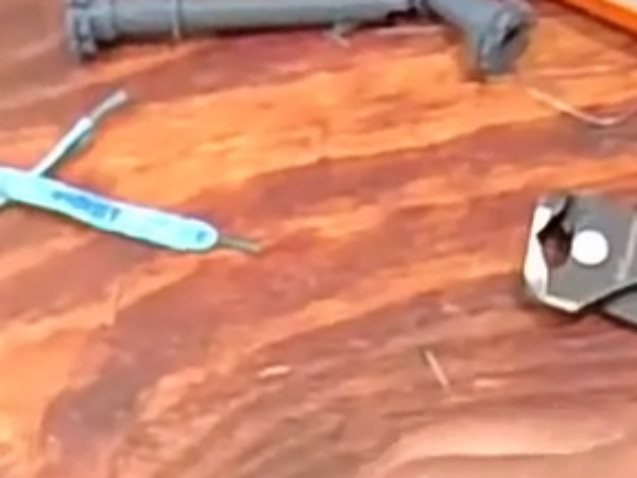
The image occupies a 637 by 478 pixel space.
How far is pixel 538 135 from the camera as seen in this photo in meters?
0.412

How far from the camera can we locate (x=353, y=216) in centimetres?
40.8

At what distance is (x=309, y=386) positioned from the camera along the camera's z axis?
38.7cm

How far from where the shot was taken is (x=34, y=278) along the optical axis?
1.342 feet

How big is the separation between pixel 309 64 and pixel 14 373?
11.7 centimetres

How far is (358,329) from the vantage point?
0.392 metres

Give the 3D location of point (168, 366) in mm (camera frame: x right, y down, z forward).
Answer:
(-38, 33, 394)

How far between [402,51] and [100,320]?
113 millimetres

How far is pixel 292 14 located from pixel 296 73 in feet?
0.063

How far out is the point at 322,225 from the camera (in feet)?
1.336

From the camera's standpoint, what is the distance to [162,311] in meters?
0.401

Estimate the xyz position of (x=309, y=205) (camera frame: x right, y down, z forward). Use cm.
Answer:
(-0.2, -0.9, 41.1)

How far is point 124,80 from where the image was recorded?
435 millimetres

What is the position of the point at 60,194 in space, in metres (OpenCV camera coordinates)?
(-0.068, -0.012, 0.411)

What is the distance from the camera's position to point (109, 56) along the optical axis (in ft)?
1.442
